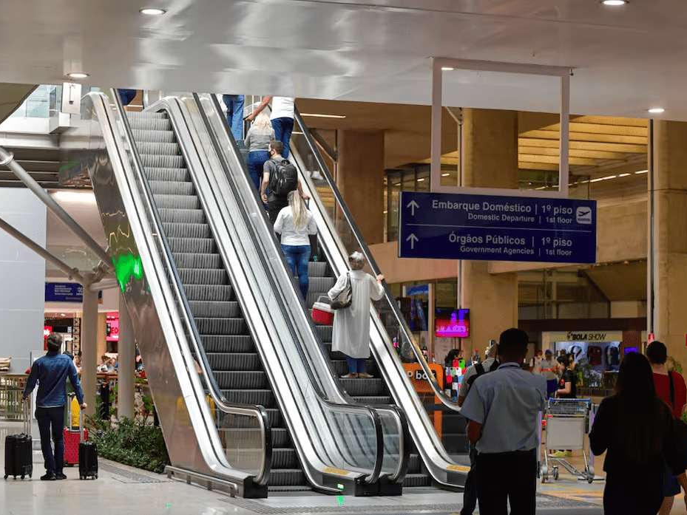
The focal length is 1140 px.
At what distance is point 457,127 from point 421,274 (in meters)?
3.99

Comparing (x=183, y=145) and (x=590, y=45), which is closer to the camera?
(x=590, y=45)

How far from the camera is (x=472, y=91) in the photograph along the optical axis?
9.22m

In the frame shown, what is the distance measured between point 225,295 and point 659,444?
30.0 ft

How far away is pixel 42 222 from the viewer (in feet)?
77.8

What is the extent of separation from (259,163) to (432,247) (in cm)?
735

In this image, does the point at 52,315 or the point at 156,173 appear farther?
the point at 52,315

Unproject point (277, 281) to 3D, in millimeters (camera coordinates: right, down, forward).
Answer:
(-763, 274, 13214)

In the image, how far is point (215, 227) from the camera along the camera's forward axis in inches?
573

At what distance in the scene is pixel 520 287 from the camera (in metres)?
45.8

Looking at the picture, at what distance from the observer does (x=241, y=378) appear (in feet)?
41.4

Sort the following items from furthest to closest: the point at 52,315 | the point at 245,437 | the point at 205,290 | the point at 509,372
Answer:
1. the point at 52,315
2. the point at 205,290
3. the point at 245,437
4. the point at 509,372

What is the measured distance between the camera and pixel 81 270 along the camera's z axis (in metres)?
32.9

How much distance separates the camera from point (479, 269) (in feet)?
84.9

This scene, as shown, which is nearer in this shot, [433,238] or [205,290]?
[433,238]

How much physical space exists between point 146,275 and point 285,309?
6.03 ft

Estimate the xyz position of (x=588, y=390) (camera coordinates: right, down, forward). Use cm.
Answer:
(830, 451, 3862)

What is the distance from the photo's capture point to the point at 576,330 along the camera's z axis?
3844cm

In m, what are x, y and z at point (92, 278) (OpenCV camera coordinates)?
(-4.86, 0.41, 22.05)

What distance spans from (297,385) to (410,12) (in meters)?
6.06

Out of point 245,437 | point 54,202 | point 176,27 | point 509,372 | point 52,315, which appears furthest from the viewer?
point 52,315

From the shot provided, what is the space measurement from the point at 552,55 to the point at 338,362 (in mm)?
5925

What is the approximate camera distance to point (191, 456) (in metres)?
11.7
